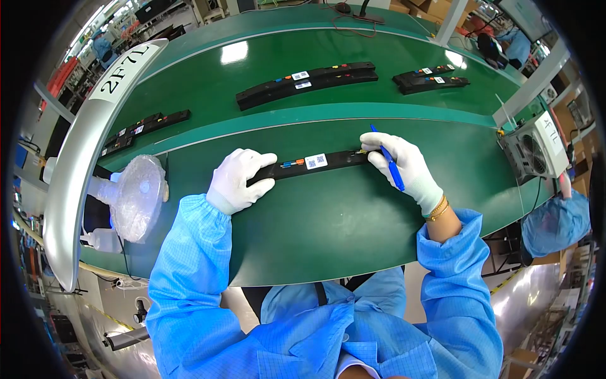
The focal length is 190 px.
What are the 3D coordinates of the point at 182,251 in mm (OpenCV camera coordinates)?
(-208, 89, 257)

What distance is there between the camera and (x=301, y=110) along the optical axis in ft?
1.202

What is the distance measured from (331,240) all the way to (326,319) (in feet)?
0.436

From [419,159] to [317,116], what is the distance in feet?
0.696

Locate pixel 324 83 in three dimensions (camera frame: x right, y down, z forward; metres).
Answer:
(0.032, -0.260, 0.387)

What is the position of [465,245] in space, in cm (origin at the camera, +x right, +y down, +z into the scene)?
(26.1, 8.2, 24.1)

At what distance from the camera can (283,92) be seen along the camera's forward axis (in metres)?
0.381

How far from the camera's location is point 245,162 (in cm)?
28.8

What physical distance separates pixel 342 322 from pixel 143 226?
0.423 meters

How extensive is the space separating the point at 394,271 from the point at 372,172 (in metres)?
0.359

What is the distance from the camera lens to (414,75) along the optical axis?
15.89 inches

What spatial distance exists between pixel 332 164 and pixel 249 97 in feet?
0.775

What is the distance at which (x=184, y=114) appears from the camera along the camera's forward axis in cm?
38.3

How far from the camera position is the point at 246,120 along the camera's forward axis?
373 mm

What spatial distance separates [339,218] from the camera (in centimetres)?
32.3

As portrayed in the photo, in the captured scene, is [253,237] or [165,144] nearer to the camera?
[253,237]

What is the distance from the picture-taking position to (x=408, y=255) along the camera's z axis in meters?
0.309

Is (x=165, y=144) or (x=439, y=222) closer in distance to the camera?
(x=439, y=222)

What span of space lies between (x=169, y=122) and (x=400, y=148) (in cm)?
53.3

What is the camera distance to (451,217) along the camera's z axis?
0.854ft

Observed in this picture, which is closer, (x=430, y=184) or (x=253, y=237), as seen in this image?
(x=430, y=184)
